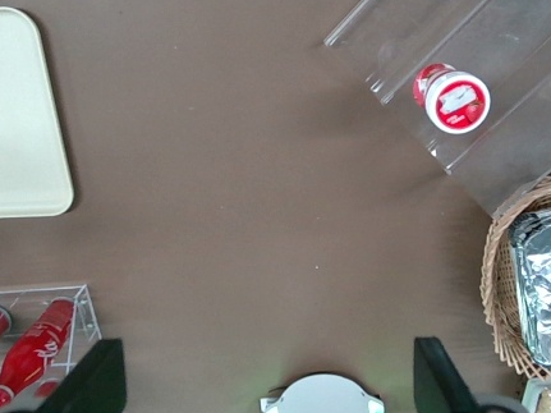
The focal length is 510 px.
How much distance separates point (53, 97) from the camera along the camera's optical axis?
2.033 feet

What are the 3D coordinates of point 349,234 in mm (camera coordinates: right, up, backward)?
(99, -37, -679)

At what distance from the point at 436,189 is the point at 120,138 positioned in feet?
1.332

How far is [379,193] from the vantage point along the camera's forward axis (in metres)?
0.653

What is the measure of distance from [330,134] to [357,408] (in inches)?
15.78

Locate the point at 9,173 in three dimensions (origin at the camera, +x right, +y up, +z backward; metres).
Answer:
(-0.335, 0.043, -0.663)

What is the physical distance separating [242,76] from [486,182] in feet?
1.056

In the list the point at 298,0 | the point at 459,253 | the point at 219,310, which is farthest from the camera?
the point at 219,310

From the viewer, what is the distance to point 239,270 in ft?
2.330

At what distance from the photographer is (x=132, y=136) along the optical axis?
2.090 feet

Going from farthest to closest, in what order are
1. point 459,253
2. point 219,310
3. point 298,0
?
point 219,310 → point 459,253 → point 298,0

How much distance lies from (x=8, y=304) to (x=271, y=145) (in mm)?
439

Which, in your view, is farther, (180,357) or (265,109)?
(180,357)

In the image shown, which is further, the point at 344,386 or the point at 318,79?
the point at 344,386

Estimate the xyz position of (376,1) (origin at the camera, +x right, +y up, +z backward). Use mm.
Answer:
(115, 233, -556)

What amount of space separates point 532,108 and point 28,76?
1.900ft

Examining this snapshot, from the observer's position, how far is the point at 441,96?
1.314ft

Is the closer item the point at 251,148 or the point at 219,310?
the point at 251,148

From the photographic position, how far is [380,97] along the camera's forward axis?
60.2 cm

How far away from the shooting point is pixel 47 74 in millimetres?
608

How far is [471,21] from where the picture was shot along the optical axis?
1.827 ft

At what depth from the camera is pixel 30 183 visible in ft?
2.193

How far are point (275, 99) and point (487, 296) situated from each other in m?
0.353
